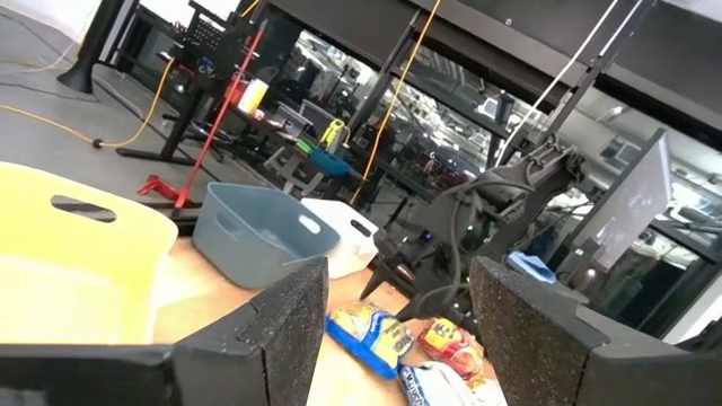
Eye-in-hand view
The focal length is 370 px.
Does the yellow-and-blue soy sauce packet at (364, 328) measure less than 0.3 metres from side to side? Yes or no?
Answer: yes
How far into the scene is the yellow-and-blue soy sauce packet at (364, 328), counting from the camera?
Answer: about 49.1 centimetres
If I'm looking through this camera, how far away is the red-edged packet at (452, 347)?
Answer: about 58.5 centimetres
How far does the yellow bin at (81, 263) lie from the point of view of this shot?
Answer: about 32.1 centimetres
